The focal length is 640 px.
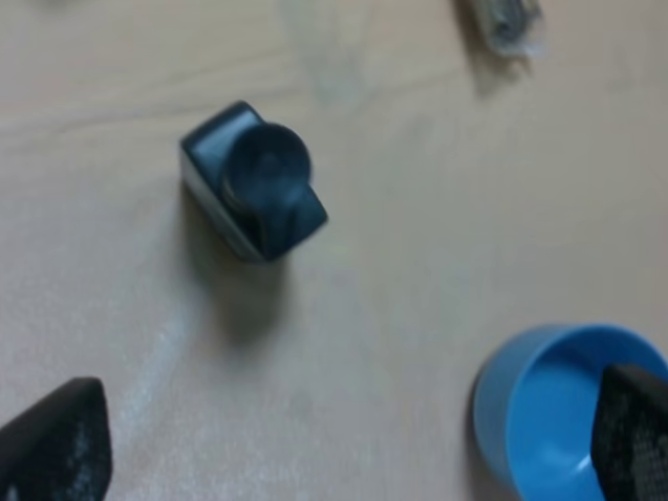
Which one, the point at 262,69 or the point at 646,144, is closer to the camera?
the point at 262,69

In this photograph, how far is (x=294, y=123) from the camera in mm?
373

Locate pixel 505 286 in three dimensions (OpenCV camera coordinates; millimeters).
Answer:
(108, 23, 403)

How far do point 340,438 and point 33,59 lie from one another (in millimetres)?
268

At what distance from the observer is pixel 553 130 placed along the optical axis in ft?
1.355

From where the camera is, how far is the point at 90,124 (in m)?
0.346

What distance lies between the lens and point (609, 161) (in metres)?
0.422

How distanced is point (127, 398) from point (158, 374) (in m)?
0.020

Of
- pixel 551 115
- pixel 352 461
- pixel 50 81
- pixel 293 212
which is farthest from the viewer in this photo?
pixel 551 115

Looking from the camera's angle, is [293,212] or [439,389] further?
[439,389]

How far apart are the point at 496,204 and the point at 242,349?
0.180m

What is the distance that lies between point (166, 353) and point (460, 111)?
0.228 m

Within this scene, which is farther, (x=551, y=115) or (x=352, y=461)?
(x=551, y=115)

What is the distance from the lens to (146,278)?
35.1cm

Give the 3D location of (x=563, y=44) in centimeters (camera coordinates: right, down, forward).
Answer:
(14.8, -13.3, 41.6)

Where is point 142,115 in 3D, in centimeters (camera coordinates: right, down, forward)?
(-10.5, -7.4, 35.3)

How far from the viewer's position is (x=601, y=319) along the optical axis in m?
0.419

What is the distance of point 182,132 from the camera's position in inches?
14.08

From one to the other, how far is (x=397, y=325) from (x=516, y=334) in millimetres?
78

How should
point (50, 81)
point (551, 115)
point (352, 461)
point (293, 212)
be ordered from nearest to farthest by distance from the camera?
point (293, 212), point (50, 81), point (352, 461), point (551, 115)

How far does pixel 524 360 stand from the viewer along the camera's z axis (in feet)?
1.153

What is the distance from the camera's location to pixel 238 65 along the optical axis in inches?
14.40

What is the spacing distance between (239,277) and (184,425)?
3.40 inches
